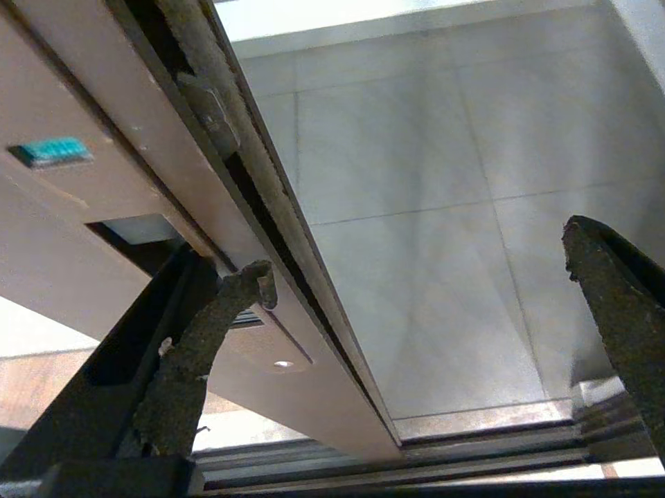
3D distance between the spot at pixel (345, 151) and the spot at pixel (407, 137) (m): 0.22
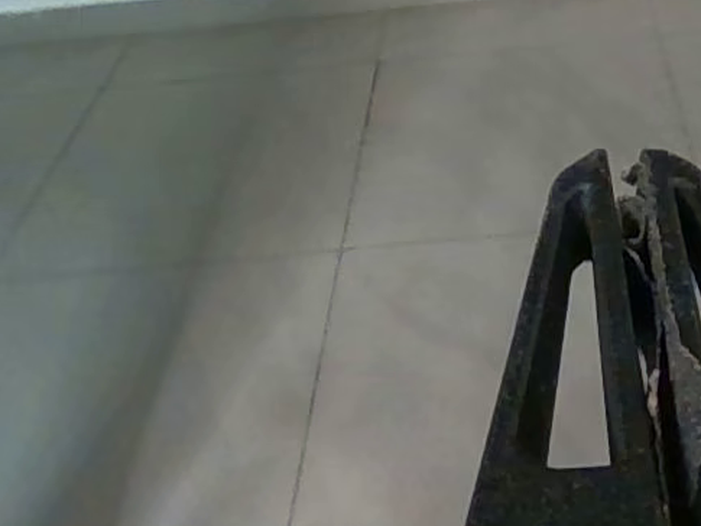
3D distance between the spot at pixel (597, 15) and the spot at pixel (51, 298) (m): 1.21
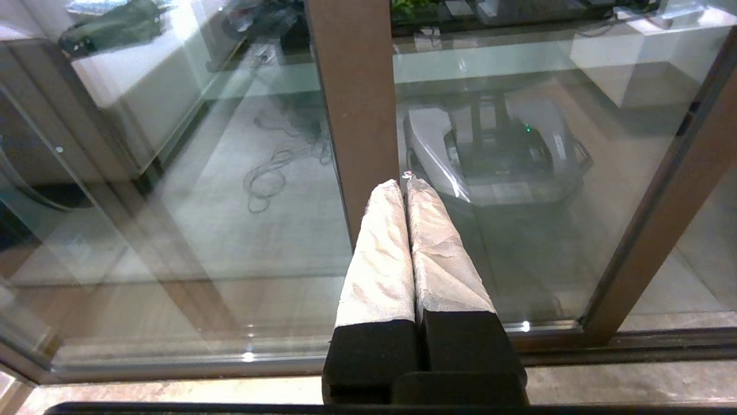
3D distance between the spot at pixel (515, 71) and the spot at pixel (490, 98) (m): 0.04
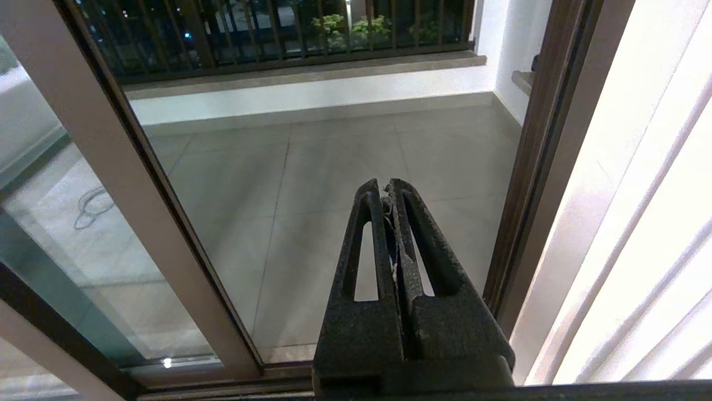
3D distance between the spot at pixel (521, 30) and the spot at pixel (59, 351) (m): 2.21
